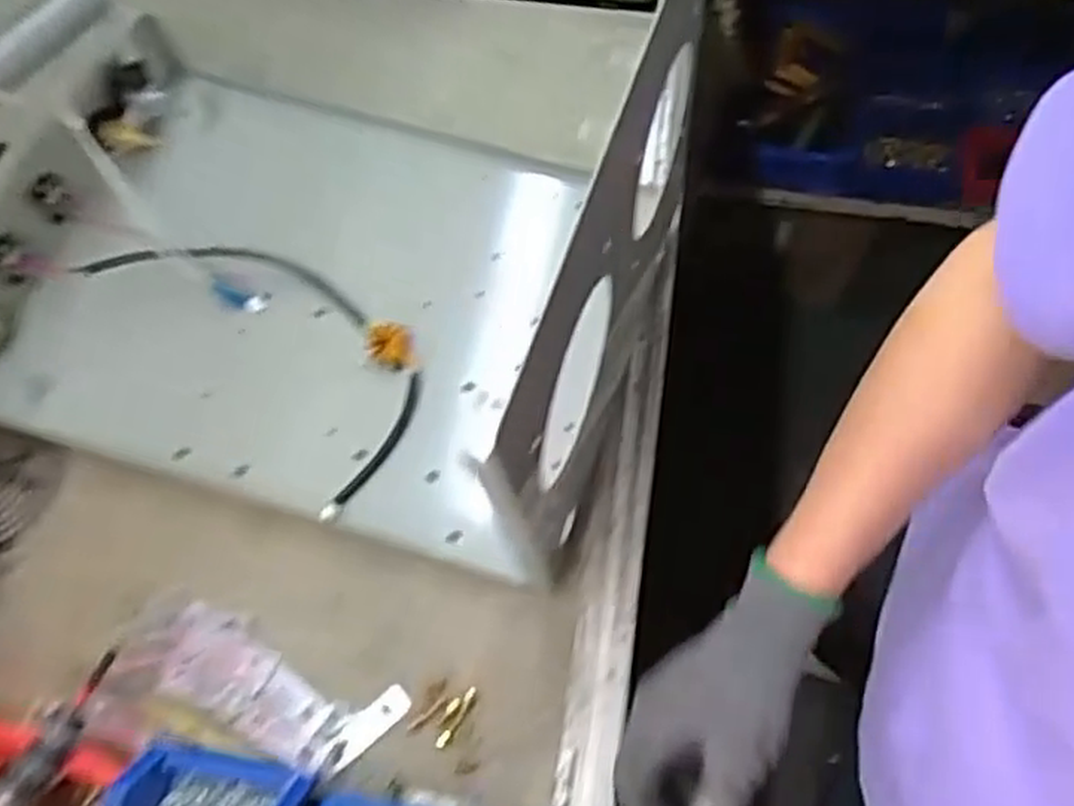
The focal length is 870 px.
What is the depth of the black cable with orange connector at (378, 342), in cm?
62.9
